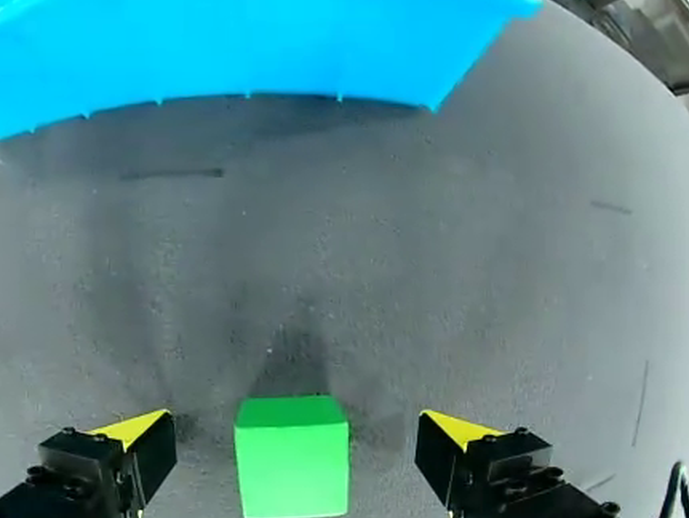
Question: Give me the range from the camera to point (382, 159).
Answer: around 11 cm

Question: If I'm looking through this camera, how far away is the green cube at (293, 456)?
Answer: around 7 cm

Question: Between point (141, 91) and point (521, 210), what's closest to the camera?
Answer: point (141, 91)

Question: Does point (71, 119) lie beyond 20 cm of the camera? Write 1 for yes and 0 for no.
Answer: 0

